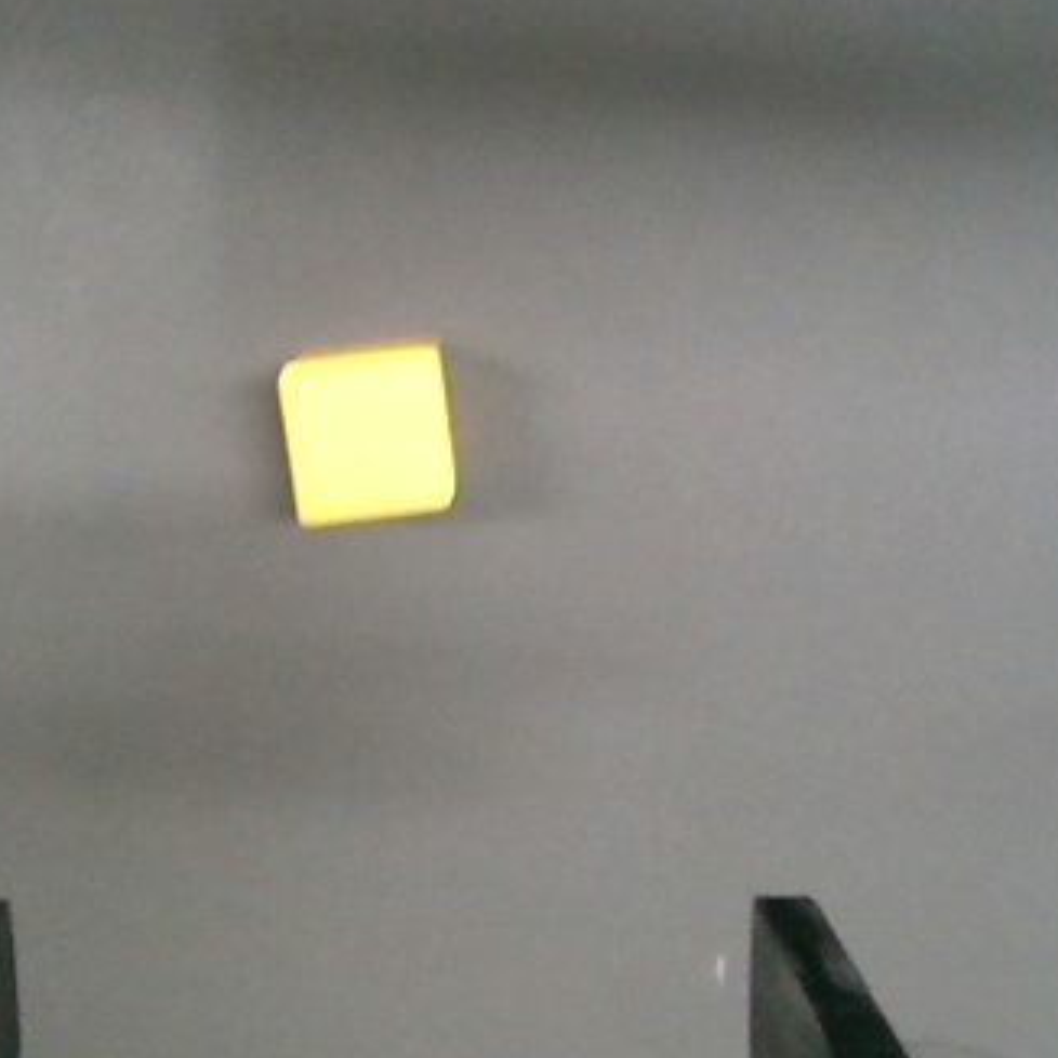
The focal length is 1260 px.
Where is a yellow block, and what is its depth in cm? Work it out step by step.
Location: (361, 410)
Edges: (357, 347), (378, 518)
Span in pixels = √((378 − 357)² + (518 − 347)²) = 172 px
Physical span ≈ 5.4 cm
Depth = focal length × physical span ÷ span in pixels = 1260 × 5.4 ÷ 172 = 39.6 cm
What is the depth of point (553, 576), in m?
0.453
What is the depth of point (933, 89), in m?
0.423
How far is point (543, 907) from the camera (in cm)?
47.5
